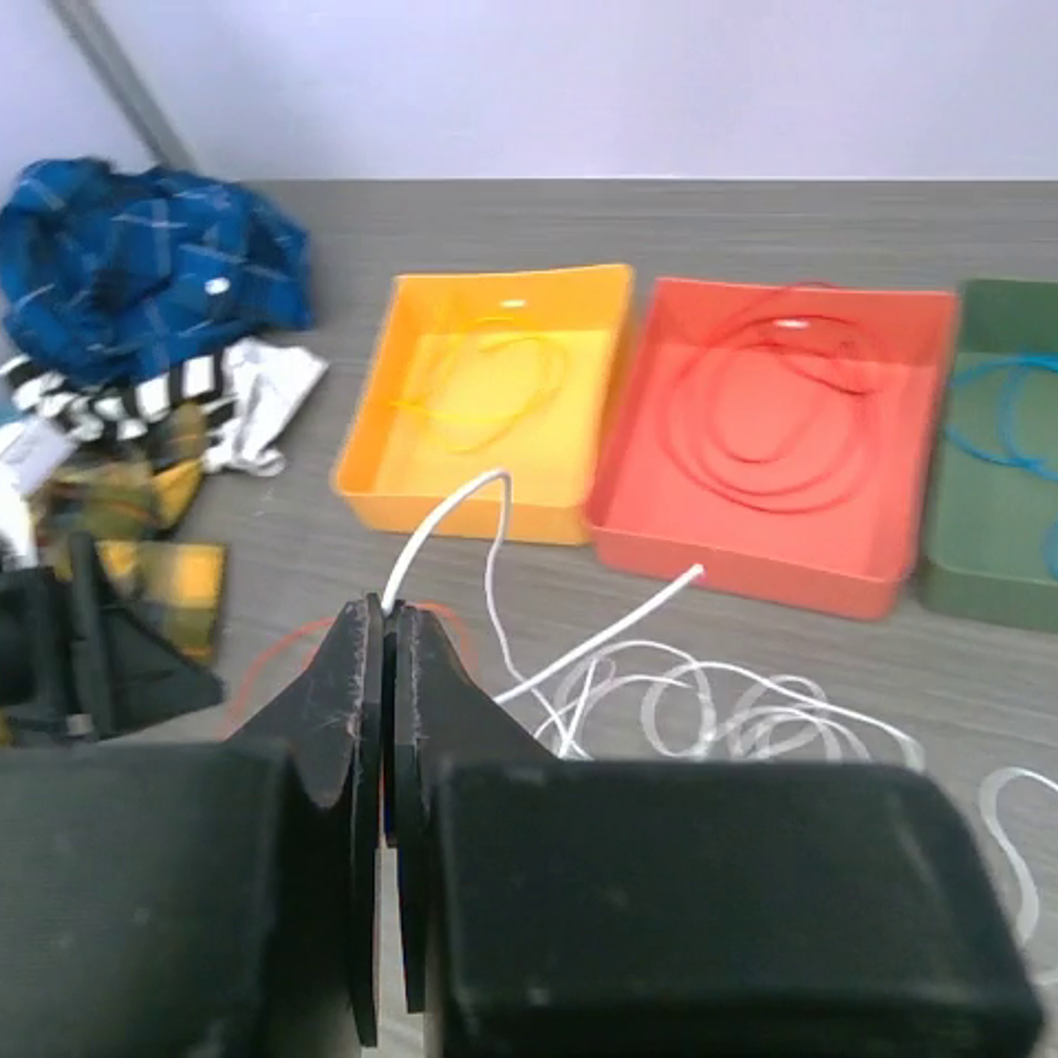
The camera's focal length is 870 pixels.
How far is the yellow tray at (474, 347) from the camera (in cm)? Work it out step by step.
Actual size ≈ 17.4 cm
Opposite edges: (372, 372), (599, 416)
Apparent size = √((599 - 372)² + (416 - 372)²) = 231 px
Depth = focal length · actual size / apparent size = 870 · 17.4 / 231 = 65.5 cm
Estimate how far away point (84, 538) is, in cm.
40.3
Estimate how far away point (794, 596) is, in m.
0.50
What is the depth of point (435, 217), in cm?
80.2
